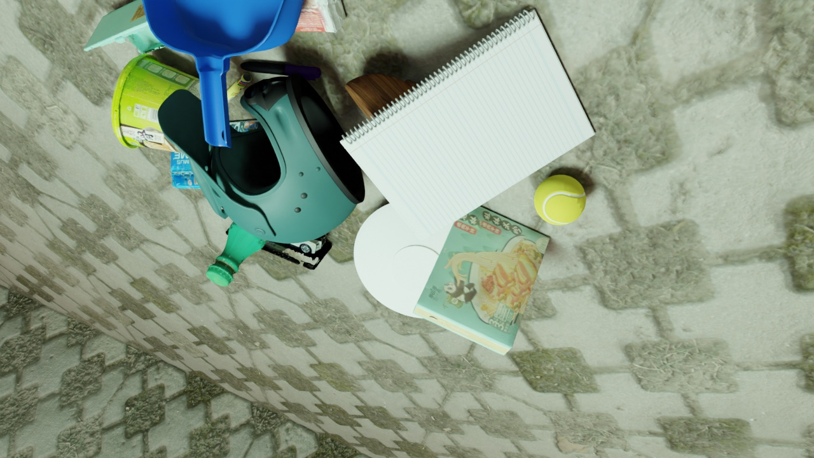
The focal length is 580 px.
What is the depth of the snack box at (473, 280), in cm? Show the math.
Endpoints: (512, 219), (459, 335)
Real size ~ 18.5 cm
Size in pixels = sqrt((512 - 459)**2 + (335 - 219)**2) = 128 px
Depth = focal length * real size / size in pixels = 580 * 18.5 / 128 = 83.8 cm
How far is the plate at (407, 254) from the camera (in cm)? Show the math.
Endpoints: (389, 203), (421, 317)
Real size ~ 19.4 cm
Size in pixels = sqrt((421 - 389)**2 + (317 - 203)**2) = 118 px
Depth = focal length * real size / size in pixels = 580 * 19.4 / 118 = 95.4 cm
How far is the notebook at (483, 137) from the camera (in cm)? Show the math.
Endpoints: (382, 194), (565, 68)
Real size ~ 25.3 cm
Size in pixels = sqrt((565 - 382)**2 + (194 - 68)**2) = 222 px
Depth = focal length * real size / size in pixels = 580 * 25.3 / 222 = 66.1 cm
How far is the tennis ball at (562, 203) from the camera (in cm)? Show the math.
Endpoints: (533, 199), (585, 199)
Real size ~ 6.8 cm
Size in pixels = 585 - 533 = 52 px
Depth = focal length * real size / size in pixels = 580 * 6.8 / 52 = 75.8 cm
